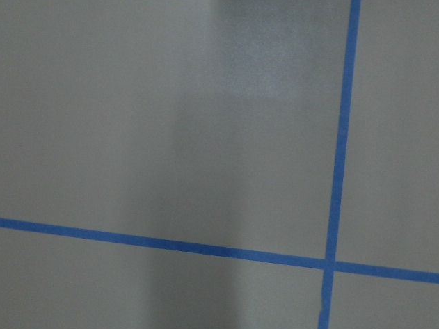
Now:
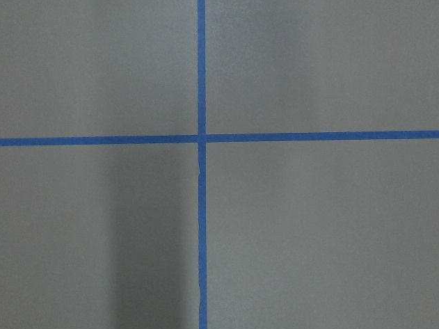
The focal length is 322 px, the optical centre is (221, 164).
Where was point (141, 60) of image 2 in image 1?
[261, 152]
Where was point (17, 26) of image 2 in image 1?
[111, 90]
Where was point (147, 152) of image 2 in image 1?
[257, 272]
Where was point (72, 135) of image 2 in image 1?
[164, 236]
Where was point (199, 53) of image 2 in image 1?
[336, 153]
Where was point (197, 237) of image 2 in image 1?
out of view
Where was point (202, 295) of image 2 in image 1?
out of view
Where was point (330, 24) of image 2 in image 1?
out of view
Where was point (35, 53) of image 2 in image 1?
[130, 126]
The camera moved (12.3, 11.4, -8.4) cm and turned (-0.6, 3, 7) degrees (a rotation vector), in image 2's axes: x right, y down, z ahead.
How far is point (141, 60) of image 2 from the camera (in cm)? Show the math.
Same point in image 1: (261, 152)
Lens distortion: small
Without the rotation = (261, 152) rotated by (0.6, -3, -7) degrees = (242, 145)
Disparity in x = 242 - 141 = 101 px
Pixels from centre = 242 - 221 = 21 px
Depth = (focal length × move right - pixels from centre × move ahead) / disparity = (322 × 12.3 - 21 × (-8.4)) / 101 = (3960.6 - (-176.4)) / 101 = 4137 / 101 = 41.0 cm
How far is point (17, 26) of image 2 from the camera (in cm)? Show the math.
Same point in image 1: (111, 90)
Lens distortion: small
Without the rotation = (111, 90) rotated by (0.6, -3, -7) degrees = (83, 100)
Disparity in y = 100 - 26 = 74 px
Pixels from centre = 100 - 164 = -64 px
Depth = (focal length × move down - pixels from centre × move ahead) / disparity = (322 × 11.4 - (-64) × (-8.4)) / 74 = (3670.8 - 537.6) / 74 = 3133.2 / 74 = 42.3 cm
